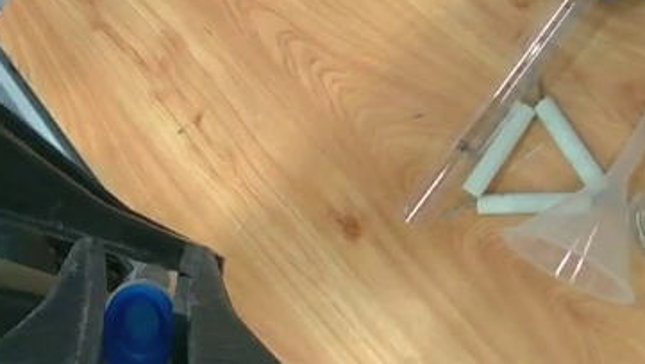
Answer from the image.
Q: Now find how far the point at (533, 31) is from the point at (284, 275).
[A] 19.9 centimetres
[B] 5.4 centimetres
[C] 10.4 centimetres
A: A
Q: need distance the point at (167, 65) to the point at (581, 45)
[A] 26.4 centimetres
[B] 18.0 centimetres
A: A
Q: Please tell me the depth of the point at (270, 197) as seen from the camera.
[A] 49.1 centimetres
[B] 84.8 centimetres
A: A
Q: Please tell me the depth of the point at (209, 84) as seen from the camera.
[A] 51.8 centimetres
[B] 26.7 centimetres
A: A
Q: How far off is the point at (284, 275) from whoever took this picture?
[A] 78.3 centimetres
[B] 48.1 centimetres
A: B
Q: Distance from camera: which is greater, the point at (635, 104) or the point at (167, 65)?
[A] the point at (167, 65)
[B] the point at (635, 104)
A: A
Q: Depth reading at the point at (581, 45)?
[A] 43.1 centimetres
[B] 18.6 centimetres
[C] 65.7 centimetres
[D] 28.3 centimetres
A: A
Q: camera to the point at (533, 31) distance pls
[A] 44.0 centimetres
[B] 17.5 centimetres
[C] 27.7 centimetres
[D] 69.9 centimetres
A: A
